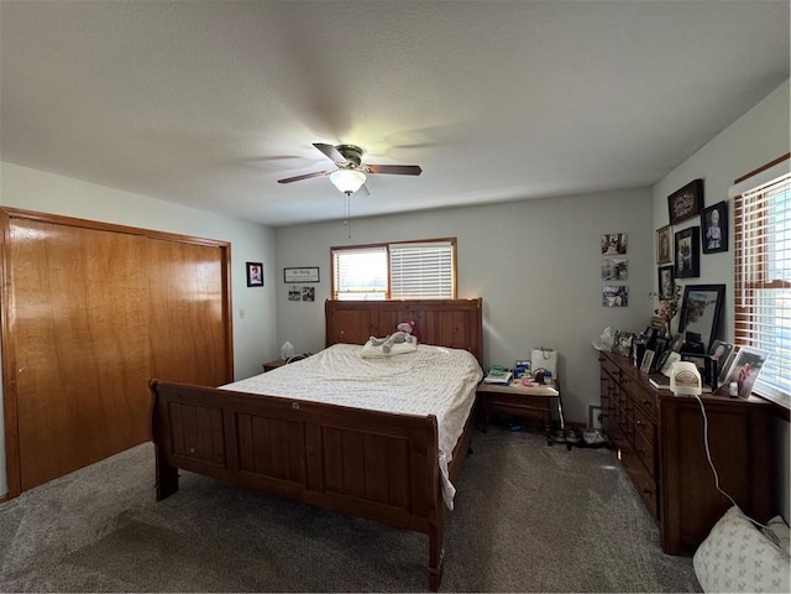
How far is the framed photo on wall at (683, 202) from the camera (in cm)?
239.3
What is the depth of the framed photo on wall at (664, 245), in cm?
283.2
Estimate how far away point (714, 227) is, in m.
2.062
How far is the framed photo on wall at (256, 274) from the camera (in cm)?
452.0
